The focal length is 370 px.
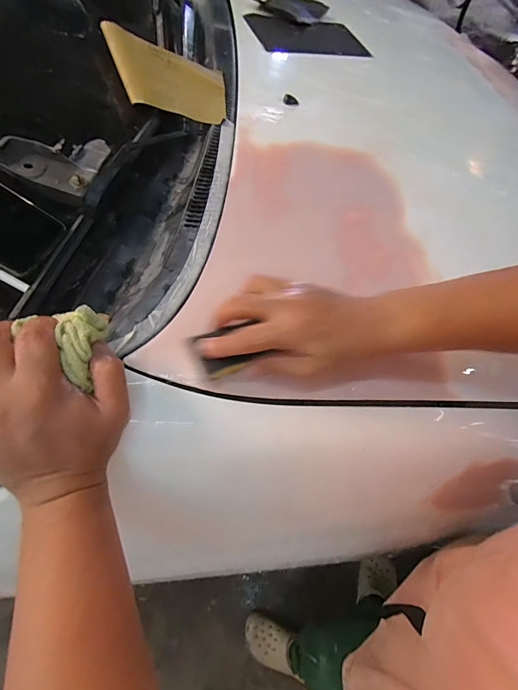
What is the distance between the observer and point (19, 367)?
0.792ft

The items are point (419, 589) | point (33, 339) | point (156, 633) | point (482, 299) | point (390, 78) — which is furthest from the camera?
point (156, 633)

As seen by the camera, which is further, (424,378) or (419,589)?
(419,589)

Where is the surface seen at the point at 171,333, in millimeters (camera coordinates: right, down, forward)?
(-84, -11, 352)

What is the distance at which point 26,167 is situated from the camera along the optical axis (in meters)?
0.385

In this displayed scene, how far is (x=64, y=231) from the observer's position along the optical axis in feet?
1.247

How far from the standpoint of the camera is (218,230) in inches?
16.97

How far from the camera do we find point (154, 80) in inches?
20.44

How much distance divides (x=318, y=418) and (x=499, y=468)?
259 mm

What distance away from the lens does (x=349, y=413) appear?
37.7cm

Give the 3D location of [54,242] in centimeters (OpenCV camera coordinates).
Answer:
(-20.6, -10.3, 37.4)

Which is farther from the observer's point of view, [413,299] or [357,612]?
[357,612]

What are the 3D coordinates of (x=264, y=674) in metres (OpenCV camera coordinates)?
(0.016, 1.010, 1.133)

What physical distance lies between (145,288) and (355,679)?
577mm

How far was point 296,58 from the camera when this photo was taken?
0.678m

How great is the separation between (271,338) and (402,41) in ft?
3.052

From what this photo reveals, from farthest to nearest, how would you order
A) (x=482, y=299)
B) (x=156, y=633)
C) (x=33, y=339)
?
(x=156, y=633) > (x=482, y=299) > (x=33, y=339)

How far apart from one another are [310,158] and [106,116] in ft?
0.924

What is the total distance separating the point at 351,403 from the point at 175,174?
38.7 cm

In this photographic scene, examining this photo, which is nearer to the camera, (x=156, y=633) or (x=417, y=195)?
(x=417, y=195)

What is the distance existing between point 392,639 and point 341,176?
62.8 centimetres

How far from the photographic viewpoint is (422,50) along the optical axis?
847 millimetres

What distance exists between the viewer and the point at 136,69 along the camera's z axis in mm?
514
